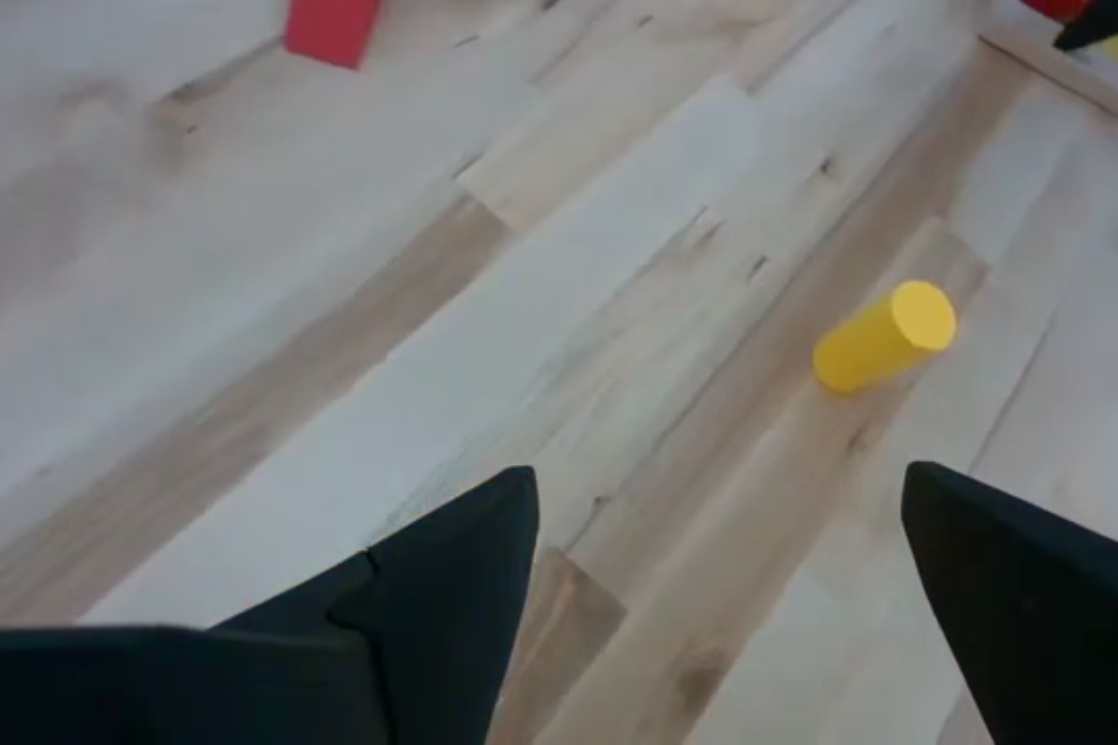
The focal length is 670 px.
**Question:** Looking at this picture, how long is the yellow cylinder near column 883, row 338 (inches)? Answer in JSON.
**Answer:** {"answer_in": 2.6}

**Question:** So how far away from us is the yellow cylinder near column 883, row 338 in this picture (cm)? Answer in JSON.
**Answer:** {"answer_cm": 26.1}

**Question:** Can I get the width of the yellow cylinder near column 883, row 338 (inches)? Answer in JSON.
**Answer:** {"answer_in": 1.2}

